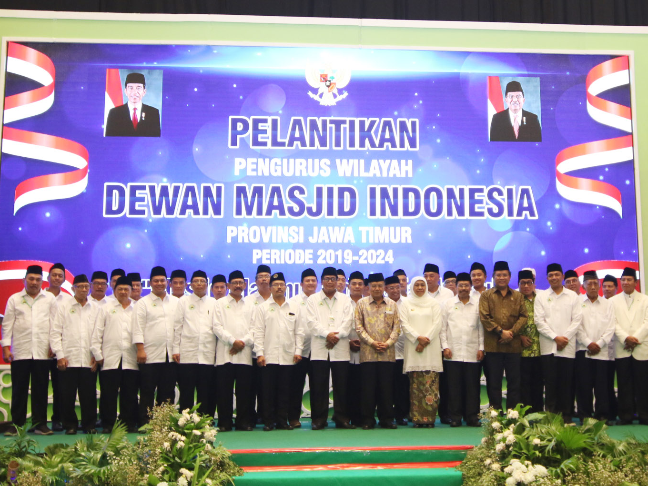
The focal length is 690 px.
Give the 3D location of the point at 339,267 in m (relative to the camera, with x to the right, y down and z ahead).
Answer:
(0.17, 0.26, 7.27)

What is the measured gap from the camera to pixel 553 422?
4.41m

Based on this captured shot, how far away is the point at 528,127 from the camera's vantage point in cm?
764

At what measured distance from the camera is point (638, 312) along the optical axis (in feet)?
20.7

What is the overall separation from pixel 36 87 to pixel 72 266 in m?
1.91

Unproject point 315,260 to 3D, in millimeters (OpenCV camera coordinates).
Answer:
(-93, 187, 7254)

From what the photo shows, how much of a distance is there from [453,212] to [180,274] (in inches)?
121

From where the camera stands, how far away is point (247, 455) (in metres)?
4.52

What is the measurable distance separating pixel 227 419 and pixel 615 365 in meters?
3.51

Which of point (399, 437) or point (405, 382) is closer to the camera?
point (399, 437)

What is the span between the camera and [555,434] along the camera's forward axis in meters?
4.19

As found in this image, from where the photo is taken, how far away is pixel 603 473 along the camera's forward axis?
3782 millimetres

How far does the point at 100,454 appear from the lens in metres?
4.05

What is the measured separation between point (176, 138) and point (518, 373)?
4.12 metres

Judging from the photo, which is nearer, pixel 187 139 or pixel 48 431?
pixel 48 431

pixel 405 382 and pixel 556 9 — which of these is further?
pixel 556 9

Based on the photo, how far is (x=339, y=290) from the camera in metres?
6.92

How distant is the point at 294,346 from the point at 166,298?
1190 mm

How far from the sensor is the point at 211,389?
5847 mm

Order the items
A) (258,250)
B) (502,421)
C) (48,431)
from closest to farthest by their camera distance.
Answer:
(502,421), (48,431), (258,250)

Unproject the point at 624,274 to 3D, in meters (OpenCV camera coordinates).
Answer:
(2.77, 0.29, 6.47)

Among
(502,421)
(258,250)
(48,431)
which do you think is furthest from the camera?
(258,250)

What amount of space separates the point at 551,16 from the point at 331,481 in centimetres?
636
